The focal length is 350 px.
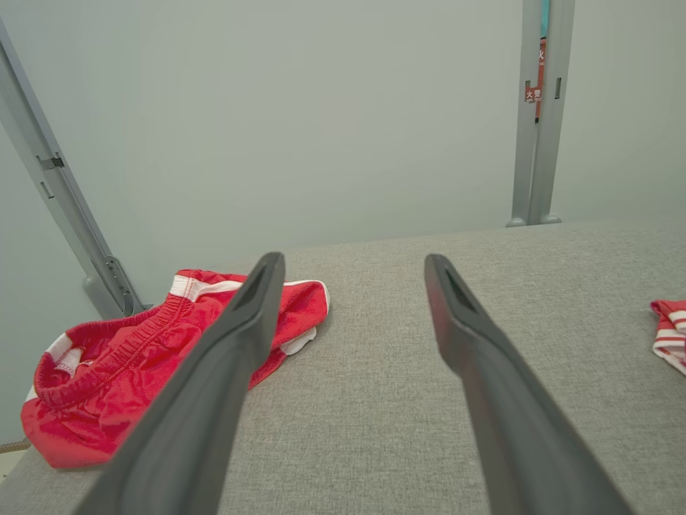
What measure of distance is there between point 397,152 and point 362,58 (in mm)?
179

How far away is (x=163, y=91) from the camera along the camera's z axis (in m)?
0.655

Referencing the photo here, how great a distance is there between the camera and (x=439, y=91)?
613 millimetres

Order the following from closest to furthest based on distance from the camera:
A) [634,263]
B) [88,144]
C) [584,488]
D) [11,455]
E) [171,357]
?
[584,488]
[171,357]
[634,263]
[11,455]
[88,144]

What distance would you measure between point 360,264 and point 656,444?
0.280m

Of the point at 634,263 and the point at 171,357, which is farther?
the point at 634,263

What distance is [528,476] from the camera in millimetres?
58

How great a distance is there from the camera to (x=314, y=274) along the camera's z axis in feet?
1.306

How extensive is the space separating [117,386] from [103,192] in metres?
0.685

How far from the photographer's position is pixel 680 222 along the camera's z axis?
1.242ft

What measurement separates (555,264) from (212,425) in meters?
0.356

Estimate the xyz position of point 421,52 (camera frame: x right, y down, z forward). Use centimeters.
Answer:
(13.5, -35.2, 58.5)

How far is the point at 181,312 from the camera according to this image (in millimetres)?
315

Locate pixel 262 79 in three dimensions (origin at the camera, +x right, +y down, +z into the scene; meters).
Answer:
(-0.148, -0.328, 0.630)

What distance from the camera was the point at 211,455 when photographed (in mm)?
62

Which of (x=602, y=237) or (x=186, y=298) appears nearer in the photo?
(x=186, y=298)

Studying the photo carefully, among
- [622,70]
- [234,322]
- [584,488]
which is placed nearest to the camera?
[584,488]

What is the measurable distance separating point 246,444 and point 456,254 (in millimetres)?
275

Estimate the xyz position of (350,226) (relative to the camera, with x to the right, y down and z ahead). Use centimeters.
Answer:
(1.7, -6.8, 76.2)

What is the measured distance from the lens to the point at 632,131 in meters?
0.611

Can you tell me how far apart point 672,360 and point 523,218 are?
1.776 ft

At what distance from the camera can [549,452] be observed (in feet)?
0.193

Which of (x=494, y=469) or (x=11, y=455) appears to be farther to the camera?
(x=11, y=455)
